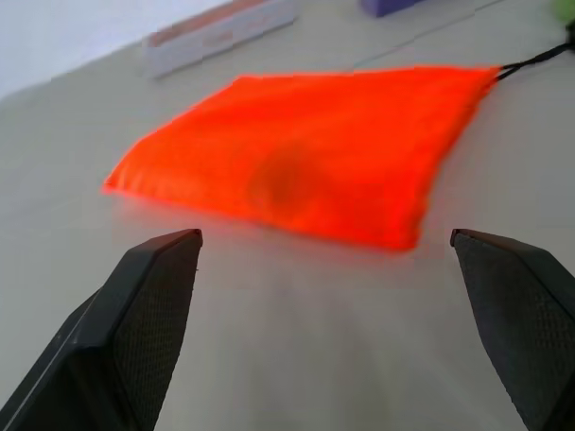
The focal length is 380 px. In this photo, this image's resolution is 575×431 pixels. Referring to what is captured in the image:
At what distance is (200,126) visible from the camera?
0.247 m

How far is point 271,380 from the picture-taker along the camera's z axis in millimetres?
112

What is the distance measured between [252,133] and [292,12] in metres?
0.257

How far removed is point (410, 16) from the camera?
32.0 centimetres

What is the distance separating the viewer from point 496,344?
3.12 inches

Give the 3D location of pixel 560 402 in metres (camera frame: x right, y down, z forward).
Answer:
(0.045, 0.031, 0.061)

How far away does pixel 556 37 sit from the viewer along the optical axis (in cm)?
21.8

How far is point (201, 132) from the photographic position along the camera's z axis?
0.787 ft

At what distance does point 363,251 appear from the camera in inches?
5.61

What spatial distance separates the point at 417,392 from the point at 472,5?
1.039 ft

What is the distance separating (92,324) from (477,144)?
16.7cm

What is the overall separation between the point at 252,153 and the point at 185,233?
11.5 cm

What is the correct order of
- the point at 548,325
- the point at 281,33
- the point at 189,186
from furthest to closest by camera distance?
the point at 281,33
the point at 189,186
the point at 548,325

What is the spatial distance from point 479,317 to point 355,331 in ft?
0.140

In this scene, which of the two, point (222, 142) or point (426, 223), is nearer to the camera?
point (426, 223)

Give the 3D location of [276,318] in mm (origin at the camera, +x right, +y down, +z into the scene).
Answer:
(-4, 35, 127)

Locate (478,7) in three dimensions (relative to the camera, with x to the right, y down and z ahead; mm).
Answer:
(152, -167, 291)

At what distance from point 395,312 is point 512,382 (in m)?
0.047

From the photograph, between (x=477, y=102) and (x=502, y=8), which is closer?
(x=477, y=102)

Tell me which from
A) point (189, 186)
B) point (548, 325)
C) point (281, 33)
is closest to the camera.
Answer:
point (548, 325)

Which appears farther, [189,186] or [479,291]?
[189,186]

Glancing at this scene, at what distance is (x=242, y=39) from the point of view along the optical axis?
41.2 cm

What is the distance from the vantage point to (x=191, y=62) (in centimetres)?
41.6
